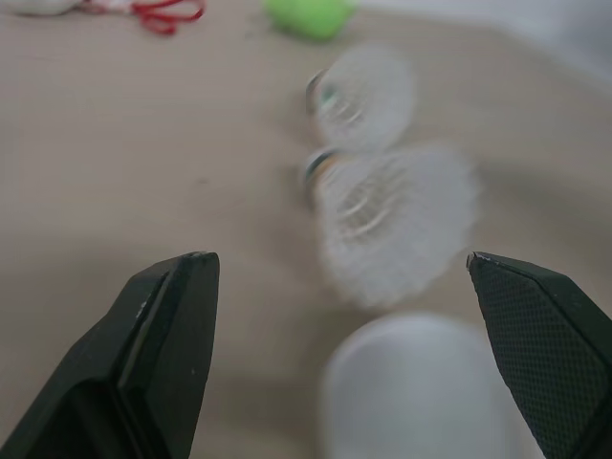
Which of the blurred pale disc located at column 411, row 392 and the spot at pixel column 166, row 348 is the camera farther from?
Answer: the blurred pale disc located at column 411, row 392
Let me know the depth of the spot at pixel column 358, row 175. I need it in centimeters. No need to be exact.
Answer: approximately 17cm
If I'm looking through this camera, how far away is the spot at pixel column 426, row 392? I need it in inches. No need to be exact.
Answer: approximately 5in
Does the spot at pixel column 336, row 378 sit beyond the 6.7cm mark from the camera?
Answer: yes
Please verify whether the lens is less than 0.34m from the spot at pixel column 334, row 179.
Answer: yes
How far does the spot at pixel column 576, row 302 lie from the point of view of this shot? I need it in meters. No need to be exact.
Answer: approximately 0.07m
